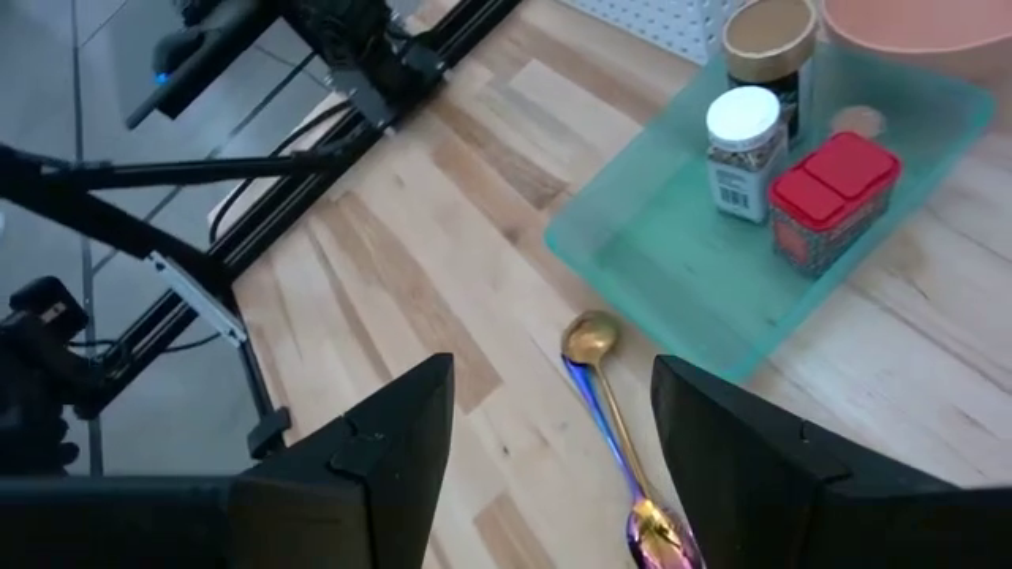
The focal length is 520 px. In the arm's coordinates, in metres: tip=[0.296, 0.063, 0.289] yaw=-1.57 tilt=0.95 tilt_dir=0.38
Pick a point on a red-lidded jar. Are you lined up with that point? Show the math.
Red-lidded jar: pixel (830, 192)
Spot straight below the gripper: (730, 507)
Offset right in the picture ≈ 0.100 m
Offset up in the picture ≈ 0.170 m
Picture right, in the arm's axes = (cos(yaw), sin(yaw)) = (cos(-1.57), sin(-1.57)) = (0.001, -1.000)
Picture up, in the arm's axes = (-sin(yaw), cos(yaw)) = (1.000, 0.001)
Move = offset right × picture right + offset up × picture up = 0.100 × (0.001, -1.000) + 0.170 × (1.000, 0.001) = (0.170, -0.100) m
Goal = tip + move = (0.296, 0.063) + (0.170, -0.100) = (0.466, -0.037) m
Length of the move = √(0.170² + (-0.100)²) = 0.197 m
Lined up (within 0.02 m)? 0.197 ≥ 0.02, so no
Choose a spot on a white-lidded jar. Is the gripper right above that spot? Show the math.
White-lidded jar: pixel (747, 155)
Spot straight below the gripper: (730, 507)
Offset right in the picture ≈ 0.060 m
Offset up in the picture ≈ 0.207 m
Picture right, in the arm's axes = (cos(yaw), sin(yaw)) = (cos(-1.57), sin(-1.57)) = (0.001, -1.000)
Picture up, in the arm's axes = (-sin(yaw), cos(yaw)) = (1.000, 0.001)
Move = offset right × picture right + offset up × picture up = 0.060 × (0.001, -1.000) + 0.207 × (1.000, 0.001) = (0.207, -0.060) m
Goal = tip + move = (0.296, 0.063) + (0.207, -0.060) = (0.503, 0.003) m
Length of the move = √(0.207² + (-0.060)²) = 0.216 m
Lined up (within 0.02 m)? 0.216 ≥ 0.02, so no
